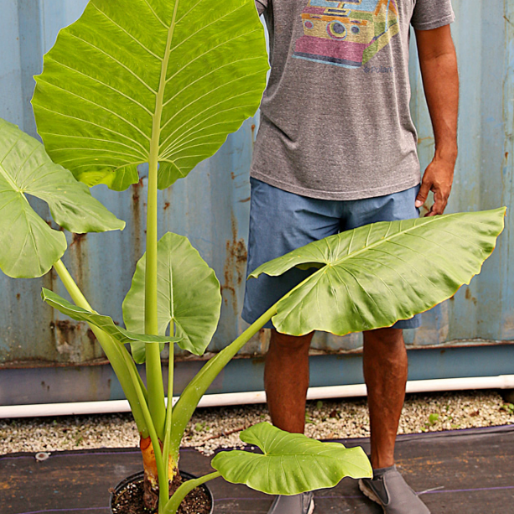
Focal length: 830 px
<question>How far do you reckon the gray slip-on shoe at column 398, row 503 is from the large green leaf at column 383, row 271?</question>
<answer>79 centimetres</answer>
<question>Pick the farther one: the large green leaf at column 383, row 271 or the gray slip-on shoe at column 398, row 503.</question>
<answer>I think the gray slip-on shoe.</answer>
